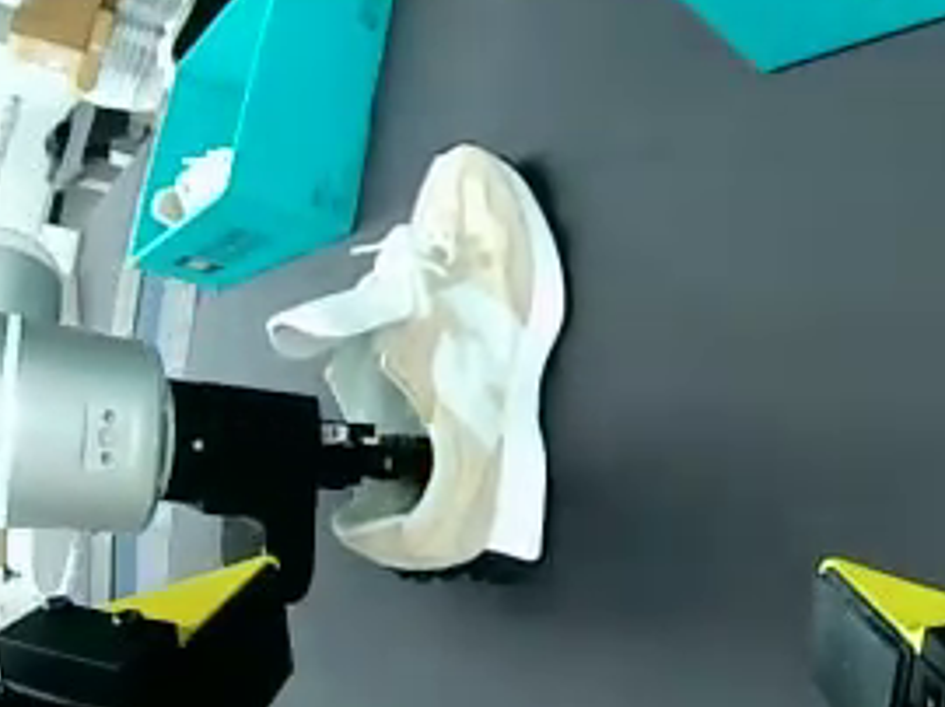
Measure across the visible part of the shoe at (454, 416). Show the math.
Actual span ≈ 21.0 cm
Edge pixels: (393, 232), (499, 551)
Span in the image = √((499 - 393)² + (551 - 232)²) = 336 px
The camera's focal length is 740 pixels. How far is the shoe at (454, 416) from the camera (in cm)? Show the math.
Depth = focal length · actual span / span in the image = 740 · 21.0 / 336 = 46.2 cm
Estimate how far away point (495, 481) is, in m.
0.434
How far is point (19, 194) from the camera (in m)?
3.848
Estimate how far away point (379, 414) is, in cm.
44.1
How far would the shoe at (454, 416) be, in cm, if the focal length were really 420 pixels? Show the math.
Depth = focal length · actual span / span in the image = 420 · 21.0 / 336 = 26.2 cm
